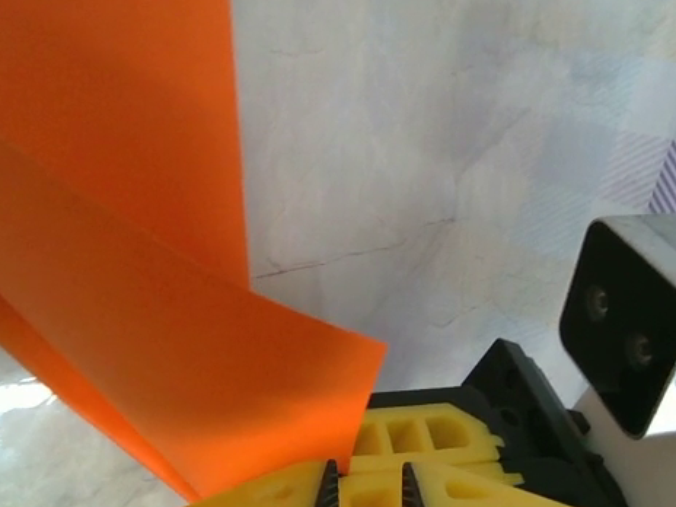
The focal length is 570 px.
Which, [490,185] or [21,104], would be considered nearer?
[21,104]

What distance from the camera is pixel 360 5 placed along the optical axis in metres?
0.142

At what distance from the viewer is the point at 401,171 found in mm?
182

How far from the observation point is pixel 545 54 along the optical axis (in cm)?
24.5

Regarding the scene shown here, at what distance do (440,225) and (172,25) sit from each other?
0.136 meters

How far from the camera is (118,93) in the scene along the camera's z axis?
99 millimetres

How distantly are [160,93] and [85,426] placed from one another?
6.7 cm

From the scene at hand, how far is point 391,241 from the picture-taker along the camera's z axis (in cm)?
19.1

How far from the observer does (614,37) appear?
31.6cm

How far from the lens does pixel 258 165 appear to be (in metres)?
0.132

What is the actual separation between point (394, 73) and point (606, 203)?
341mm

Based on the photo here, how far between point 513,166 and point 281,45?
0.527 ft

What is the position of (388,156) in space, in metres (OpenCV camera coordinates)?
(0.015, -0.029, 0.173)

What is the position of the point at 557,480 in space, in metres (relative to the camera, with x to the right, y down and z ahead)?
(0.055, 0.057, 0.138)

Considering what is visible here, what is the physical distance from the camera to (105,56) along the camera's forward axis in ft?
0.314

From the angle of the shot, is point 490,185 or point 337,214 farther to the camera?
point 490,185

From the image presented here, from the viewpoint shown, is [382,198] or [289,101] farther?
[382,198]

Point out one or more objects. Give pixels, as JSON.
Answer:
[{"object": "orange paper", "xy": [96, 214]}]
